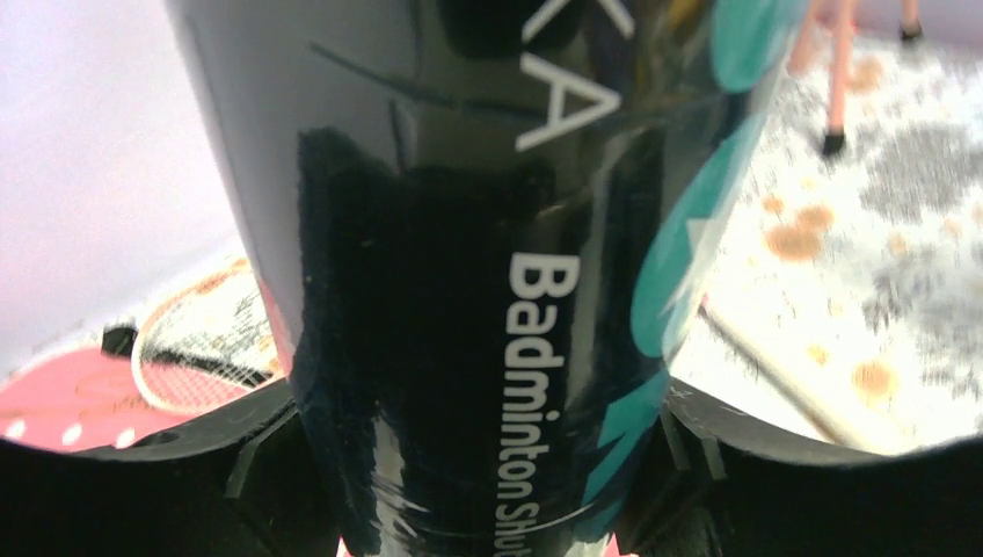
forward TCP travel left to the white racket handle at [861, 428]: 0.048m
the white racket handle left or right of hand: Right
